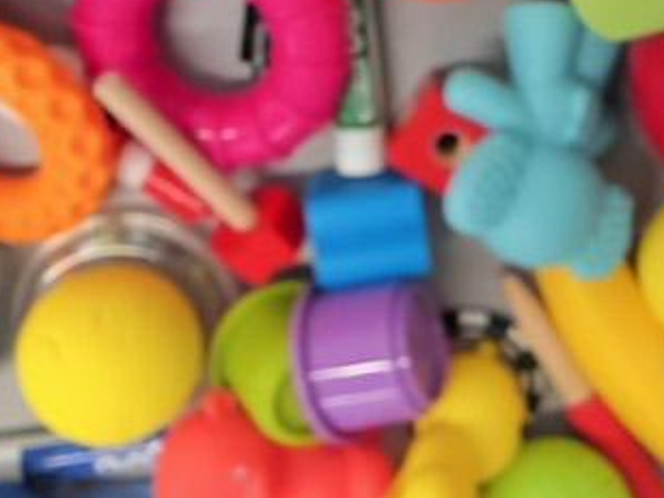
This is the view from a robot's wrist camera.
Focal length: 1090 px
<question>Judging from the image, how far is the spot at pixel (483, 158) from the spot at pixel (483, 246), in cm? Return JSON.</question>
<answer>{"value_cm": 7.5}</answer>
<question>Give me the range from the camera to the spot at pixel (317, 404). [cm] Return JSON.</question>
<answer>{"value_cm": 38.0}</answer>
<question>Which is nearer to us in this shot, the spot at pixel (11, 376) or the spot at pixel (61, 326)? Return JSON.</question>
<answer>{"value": "spot at pixel (61, 326)"}</answer>
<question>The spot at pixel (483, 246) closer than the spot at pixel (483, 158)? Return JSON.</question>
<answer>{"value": false}</answer>
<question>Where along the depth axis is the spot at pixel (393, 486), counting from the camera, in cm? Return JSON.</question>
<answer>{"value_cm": 39.1}</answer>
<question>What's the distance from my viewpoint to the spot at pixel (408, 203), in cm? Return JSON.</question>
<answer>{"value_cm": 37.8}</answer>
